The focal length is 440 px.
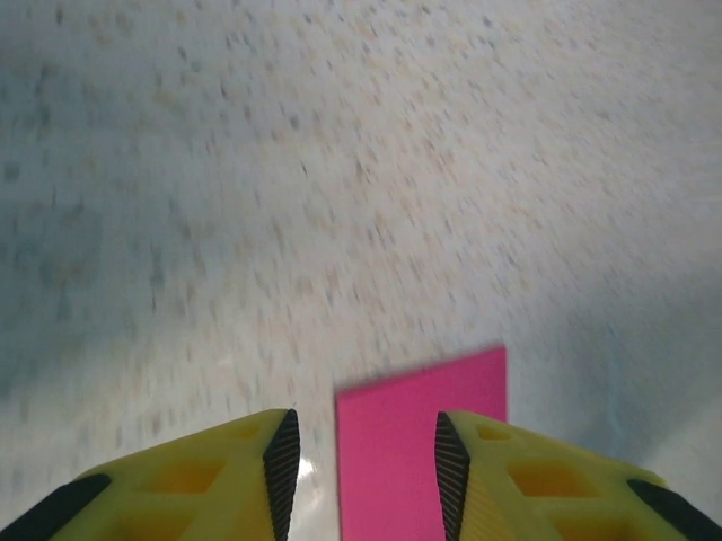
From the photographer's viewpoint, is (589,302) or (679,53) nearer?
(589,302)

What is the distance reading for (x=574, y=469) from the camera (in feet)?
0.214

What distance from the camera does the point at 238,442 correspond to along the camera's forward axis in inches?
2.89

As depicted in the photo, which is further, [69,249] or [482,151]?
[482,151]

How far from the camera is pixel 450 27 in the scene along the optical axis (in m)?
0.178

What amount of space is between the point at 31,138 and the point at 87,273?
0.109 feet

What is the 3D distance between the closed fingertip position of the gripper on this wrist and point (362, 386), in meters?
0.067

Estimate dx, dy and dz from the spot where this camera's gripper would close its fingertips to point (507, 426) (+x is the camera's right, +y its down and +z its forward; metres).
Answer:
(0.025, -0.006, -0.014)

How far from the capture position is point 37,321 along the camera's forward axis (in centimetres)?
10.3

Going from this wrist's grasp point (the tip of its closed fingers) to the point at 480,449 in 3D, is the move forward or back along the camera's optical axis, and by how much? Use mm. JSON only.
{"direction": "back", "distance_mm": 22}

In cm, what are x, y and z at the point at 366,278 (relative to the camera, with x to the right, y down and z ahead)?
(0.2, 0.3, 15.8)

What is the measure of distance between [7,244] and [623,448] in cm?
34.3

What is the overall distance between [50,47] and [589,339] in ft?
0.901

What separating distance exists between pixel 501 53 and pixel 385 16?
0.223 ft

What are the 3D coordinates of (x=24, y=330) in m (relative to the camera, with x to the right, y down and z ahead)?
(-0.078, 0.014, 0.101)

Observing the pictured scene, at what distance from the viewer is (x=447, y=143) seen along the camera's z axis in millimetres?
180

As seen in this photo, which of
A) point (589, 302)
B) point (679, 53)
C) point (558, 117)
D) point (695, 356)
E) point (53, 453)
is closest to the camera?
point (53, 453)

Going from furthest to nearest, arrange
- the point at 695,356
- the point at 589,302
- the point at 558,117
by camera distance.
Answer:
the point at 695,356, the point at 589,302, the point at 558,117

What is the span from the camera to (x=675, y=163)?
322 millimetres

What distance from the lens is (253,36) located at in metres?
0.130

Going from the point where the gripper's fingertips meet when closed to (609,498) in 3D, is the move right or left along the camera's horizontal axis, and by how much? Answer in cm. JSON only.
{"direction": "right", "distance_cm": 3.2}

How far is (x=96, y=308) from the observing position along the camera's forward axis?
0.110m

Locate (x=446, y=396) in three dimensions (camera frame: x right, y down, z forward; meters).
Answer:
(0.036, 0.054, 0.186)

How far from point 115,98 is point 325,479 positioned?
133 millimetres

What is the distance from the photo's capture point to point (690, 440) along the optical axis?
367 mm

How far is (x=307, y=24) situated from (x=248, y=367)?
0.111m
